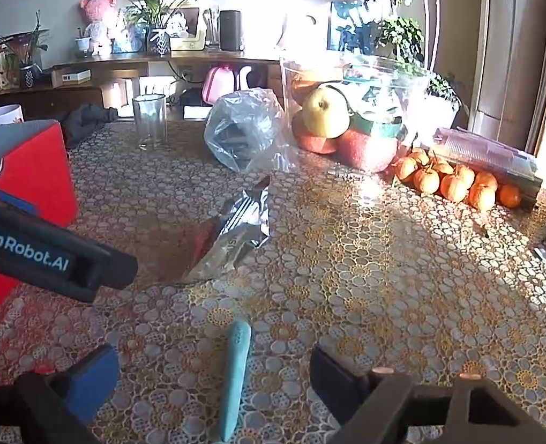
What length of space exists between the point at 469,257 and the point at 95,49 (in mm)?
2253

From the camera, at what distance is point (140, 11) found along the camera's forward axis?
185.1cm

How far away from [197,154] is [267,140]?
0.395 ft

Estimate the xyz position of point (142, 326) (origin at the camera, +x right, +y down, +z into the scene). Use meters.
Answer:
(-0.095, 0.076, 0.275)

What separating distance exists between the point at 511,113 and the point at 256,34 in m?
1.27

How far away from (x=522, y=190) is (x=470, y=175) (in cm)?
8.6

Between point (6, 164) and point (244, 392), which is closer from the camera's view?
point (244, 392)

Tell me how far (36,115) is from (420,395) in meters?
2.45

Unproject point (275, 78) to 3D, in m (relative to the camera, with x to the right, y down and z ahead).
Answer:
(0.022, -0.625, 1.671)

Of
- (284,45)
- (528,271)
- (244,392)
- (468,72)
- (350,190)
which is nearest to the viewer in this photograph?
(244,392)

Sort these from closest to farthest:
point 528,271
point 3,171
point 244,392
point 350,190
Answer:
point 244,392
point 3,171
point 528,271
point 350,190

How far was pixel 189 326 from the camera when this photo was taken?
280 millimetres

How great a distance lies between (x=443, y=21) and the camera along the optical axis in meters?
1.51

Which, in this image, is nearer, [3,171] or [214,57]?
[3,171]

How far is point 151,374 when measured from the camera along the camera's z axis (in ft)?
0.78

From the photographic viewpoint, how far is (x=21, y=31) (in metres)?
2.05

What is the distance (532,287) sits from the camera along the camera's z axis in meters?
0.35

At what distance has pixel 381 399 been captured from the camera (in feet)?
0.26

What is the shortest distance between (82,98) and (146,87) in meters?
0.35

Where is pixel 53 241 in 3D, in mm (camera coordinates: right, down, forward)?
(-66, 5, 107)

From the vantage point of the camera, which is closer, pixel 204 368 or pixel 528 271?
pixel 204 368

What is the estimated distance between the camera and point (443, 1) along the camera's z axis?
1.47 m

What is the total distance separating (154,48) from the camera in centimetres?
176.8
